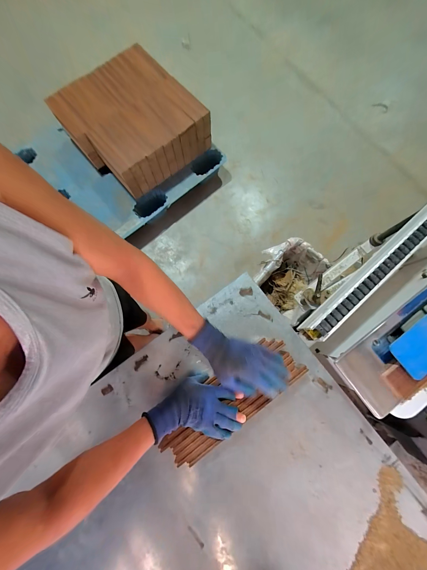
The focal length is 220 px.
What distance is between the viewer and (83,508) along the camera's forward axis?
32.0cm

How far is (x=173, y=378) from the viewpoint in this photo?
57.5cm

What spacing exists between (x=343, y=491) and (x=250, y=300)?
0.494m

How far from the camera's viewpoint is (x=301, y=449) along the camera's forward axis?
0.539 meters

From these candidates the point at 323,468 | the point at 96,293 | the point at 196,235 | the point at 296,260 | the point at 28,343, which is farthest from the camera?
the point at 196,235

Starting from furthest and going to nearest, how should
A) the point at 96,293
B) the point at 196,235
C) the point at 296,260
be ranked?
the point at 196,235 → the point at 296,260 → the point at 96,293

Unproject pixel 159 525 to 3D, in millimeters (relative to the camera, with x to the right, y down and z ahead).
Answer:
(-125, 554, 511)

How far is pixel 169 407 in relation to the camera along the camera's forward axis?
44.8 cm

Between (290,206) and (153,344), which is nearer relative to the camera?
(153,344)

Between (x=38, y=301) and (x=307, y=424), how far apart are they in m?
0.622

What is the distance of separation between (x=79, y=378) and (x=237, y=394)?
0.325m

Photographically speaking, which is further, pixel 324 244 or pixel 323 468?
pixel 324 244

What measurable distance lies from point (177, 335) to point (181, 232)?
3.391 feet

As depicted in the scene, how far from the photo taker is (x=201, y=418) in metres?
0.465

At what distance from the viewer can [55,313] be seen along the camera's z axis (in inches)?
9.95

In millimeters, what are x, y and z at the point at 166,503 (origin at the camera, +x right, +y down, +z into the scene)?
(-110, 513, 521)

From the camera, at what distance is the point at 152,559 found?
19.63 inches

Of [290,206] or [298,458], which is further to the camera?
[290,206]

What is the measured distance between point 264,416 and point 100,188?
1615mm

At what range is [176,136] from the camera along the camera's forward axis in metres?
1.171

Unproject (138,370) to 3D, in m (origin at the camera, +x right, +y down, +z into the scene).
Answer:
(-0.196, 0.222, 0.580)

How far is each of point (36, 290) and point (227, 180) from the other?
1468mm

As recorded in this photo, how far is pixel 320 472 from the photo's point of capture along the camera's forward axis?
1.734 feet
